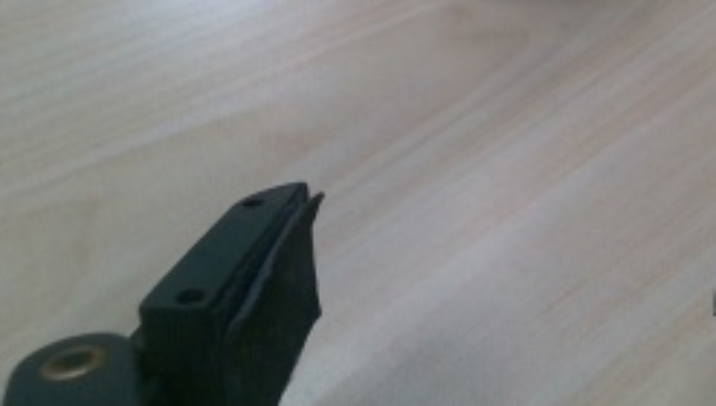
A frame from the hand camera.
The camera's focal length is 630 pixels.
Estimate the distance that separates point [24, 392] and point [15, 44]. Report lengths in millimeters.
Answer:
The distance is about 158mm.
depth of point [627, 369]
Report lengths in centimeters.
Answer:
The camera is 13.7cm from point [627, 369].
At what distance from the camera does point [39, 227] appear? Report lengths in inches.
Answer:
Roughly 6.3in from the viewpoint.
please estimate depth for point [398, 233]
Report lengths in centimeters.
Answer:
The depth is 15.8cm.
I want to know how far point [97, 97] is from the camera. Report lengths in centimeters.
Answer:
Maybe 18.4cm.
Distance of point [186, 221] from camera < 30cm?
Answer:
yes
